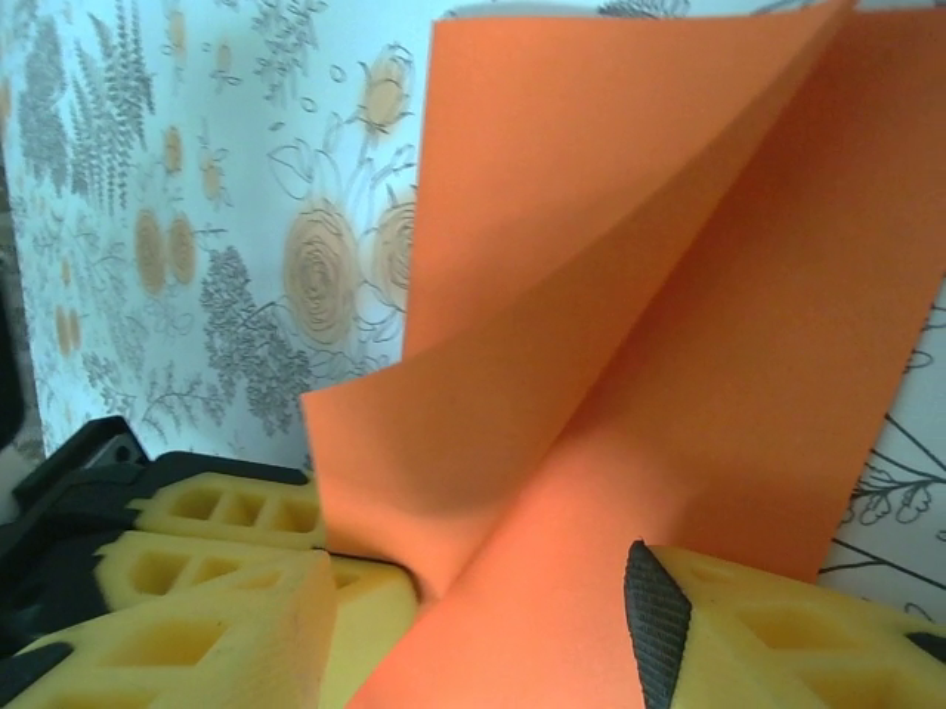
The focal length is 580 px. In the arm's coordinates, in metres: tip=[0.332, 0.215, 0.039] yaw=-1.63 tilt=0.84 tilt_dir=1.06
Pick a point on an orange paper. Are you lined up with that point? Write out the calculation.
Orange paper: pixel (682, 251)
Going straight down, the gripper lands at: (578, 526)
Error right in the picture ≈ 0.021 m
Error up in the picture ≈ 0.051 m
Picture right, in the arm's axes = (cos(yaw), sin(yaw)) = (cos(-1.63), sin(-1.63)) = (-0.059, -0.998)
Picture up, in the arm's axes = (-sin(yaw), cos(yaw)) = (0.998, -0.059)
Move = error right × picture right + error up × picture up = 0.021 × (-0.059, -0.998) + 0.051 × (0.998, -0.059) = (0.050, -0.024) m
New position = tip + move = (0.332, 0.215) + (0.050, -0.024) = (0.382, 0.191) m
Distance to move = √(0.050² + (-0.024)²) = 0.055 m
Lined up (within 0.02 m)? 0.055 ≥ 0.02, so no
